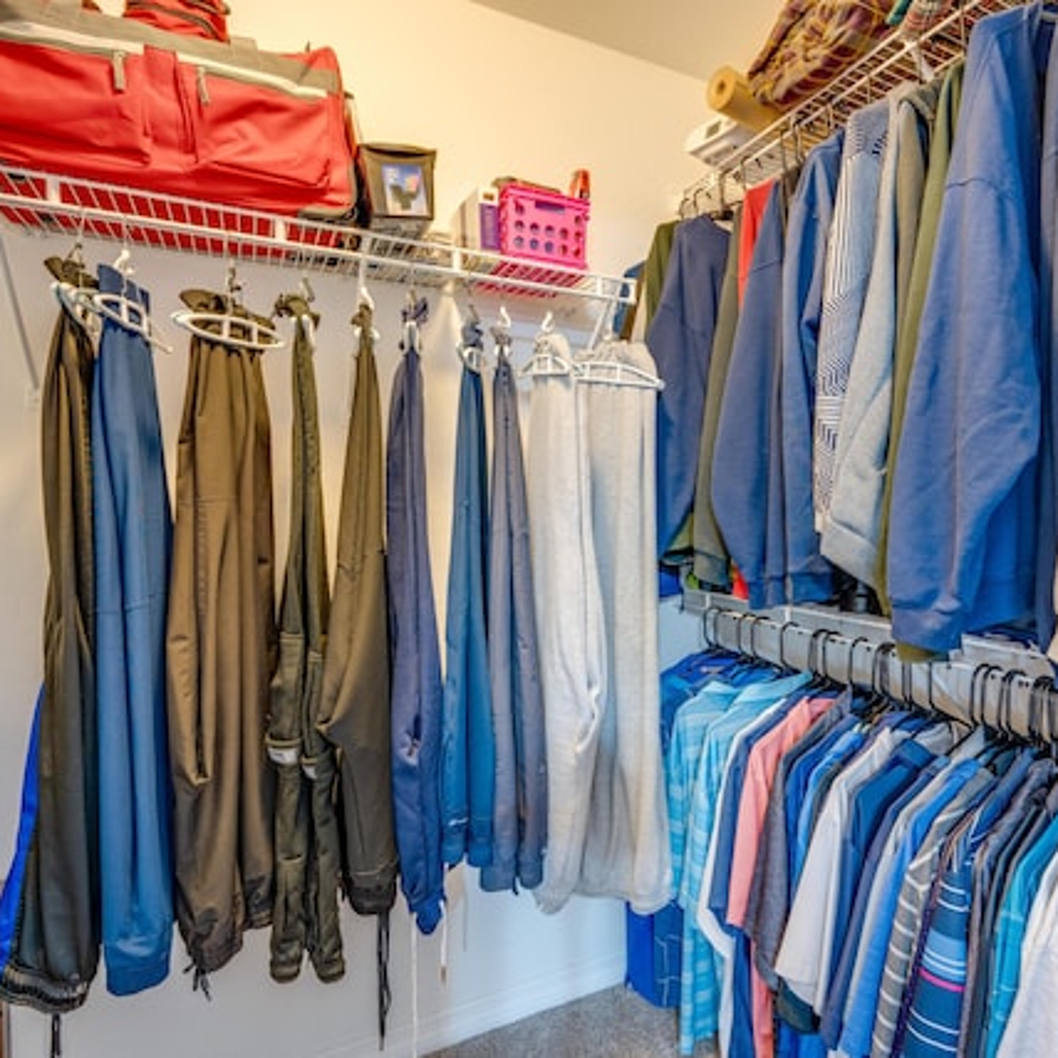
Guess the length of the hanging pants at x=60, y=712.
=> 1.02 meters.
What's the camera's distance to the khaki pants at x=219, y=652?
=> 1.22 meters.
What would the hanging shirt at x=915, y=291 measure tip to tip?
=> 0.71 meters.
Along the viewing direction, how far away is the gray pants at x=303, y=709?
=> 1.28 meters.
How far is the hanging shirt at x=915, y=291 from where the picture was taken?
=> 1.08 meters.
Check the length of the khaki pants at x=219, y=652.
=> 0.99 meters.
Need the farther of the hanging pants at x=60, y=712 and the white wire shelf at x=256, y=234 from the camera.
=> The white wire shelf.
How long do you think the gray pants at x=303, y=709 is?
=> 1.04 meters.
